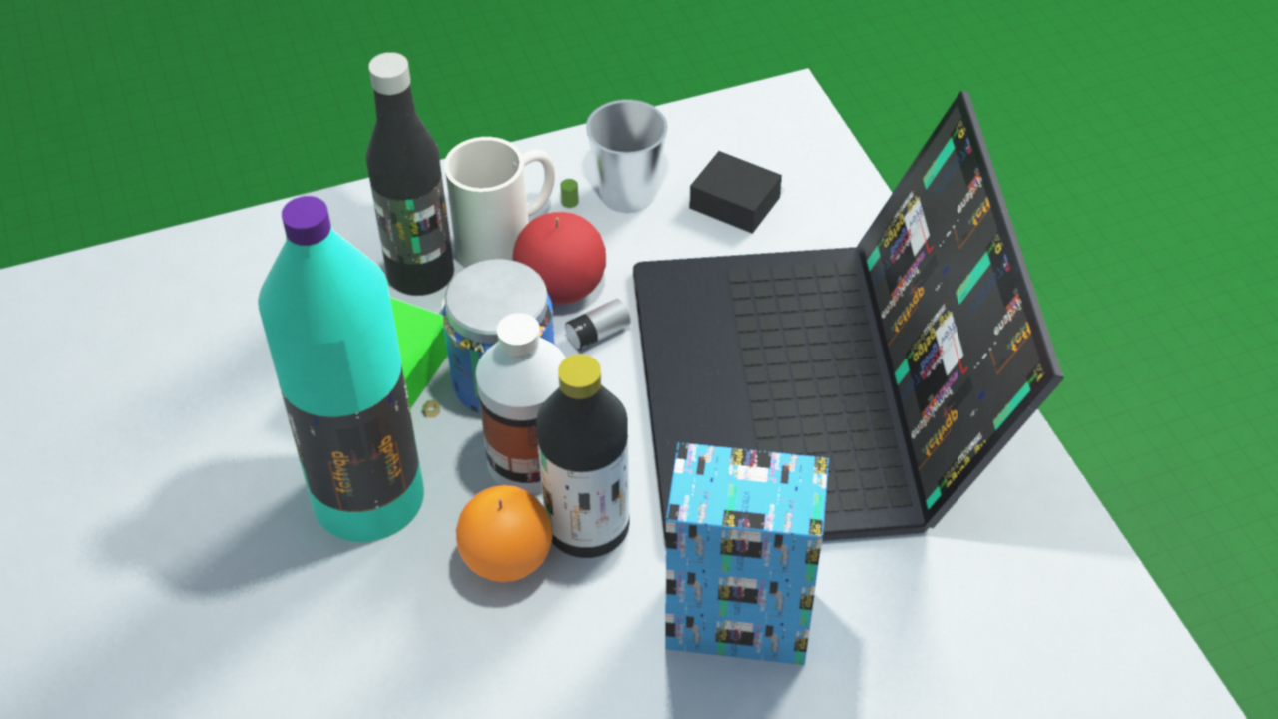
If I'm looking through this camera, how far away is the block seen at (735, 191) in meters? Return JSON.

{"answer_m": 1.47}

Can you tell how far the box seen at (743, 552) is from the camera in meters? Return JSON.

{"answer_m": 1.09}

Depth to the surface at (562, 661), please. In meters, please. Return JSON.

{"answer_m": 1.19}

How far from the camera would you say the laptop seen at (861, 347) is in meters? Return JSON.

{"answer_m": 1.37}

